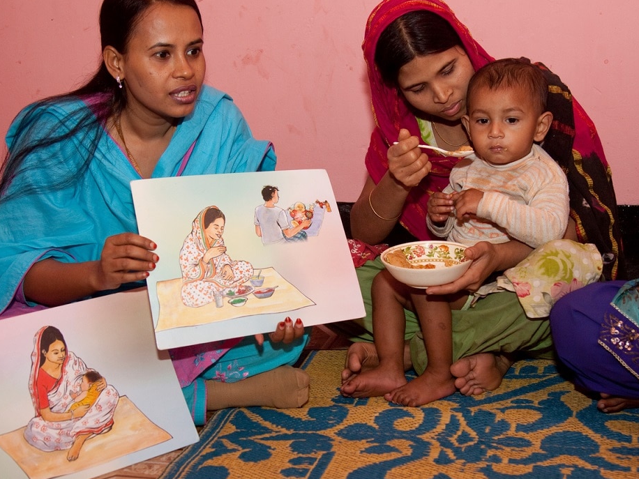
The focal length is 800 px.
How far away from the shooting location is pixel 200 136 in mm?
2331

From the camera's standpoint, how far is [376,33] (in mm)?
2282

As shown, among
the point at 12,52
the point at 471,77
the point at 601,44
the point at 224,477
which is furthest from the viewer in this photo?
the point at 12,52

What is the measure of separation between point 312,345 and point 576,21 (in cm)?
155

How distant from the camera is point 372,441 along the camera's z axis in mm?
2006

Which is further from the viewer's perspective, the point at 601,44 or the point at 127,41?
the point at 601,44

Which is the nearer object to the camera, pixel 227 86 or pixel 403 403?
pixel 403 403

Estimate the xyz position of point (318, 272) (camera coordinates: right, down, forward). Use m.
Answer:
(0.00, 0.09, 2.12)

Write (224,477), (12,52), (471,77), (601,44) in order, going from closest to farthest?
(224,477), (471,77), (601,44), (12,52)

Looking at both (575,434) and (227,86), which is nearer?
(575,434)

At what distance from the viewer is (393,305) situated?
7.65 feet

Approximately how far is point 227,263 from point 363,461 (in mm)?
607

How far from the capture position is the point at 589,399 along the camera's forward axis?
7.14ft

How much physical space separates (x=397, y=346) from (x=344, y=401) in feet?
0.75

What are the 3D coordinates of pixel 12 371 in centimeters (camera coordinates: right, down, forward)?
(-71, 31, 190)

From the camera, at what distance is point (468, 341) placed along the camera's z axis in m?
2.26

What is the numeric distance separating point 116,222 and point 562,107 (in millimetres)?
1311

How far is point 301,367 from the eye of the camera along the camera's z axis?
8.40 feet

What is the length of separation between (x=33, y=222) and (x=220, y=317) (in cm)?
63

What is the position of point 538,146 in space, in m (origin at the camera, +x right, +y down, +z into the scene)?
(0.64, -0.27, 2.30)

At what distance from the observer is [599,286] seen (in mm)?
2032

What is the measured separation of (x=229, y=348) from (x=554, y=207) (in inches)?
38.2

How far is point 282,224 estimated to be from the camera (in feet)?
7.09
